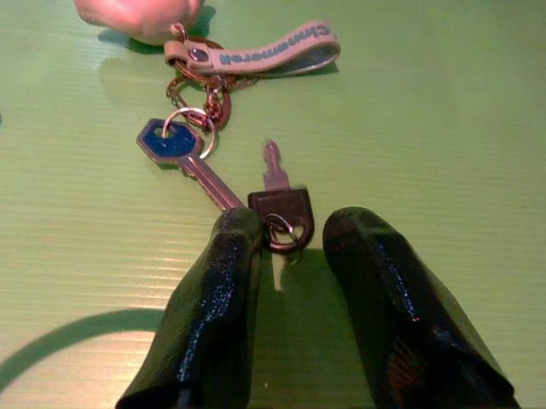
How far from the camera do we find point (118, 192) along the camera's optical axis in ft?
0.38

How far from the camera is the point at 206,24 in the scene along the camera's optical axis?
16.1 cm

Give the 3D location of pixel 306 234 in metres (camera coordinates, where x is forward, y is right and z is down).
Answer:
(0.109, 0.011, 0.010)

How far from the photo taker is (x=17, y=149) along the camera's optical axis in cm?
12.1

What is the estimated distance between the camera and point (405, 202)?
0.410ft

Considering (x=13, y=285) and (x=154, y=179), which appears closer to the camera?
(x=13, y=285)

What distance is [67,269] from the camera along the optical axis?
0.10 m

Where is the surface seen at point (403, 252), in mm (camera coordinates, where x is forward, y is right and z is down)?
(73, 28, 11)

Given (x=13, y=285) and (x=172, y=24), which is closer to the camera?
(x=13, y=285)

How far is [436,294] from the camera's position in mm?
64

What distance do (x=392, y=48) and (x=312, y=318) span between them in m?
0.14

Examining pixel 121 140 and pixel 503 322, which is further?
pixel 121 140

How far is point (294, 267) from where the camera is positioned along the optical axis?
4.28 inches

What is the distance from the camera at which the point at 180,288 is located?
7.6cm

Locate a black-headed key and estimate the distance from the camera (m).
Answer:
[280,209], 0.112 m

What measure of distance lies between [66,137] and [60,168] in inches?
0.53

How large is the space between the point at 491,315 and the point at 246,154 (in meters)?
0.10

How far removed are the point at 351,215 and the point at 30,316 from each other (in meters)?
0.10
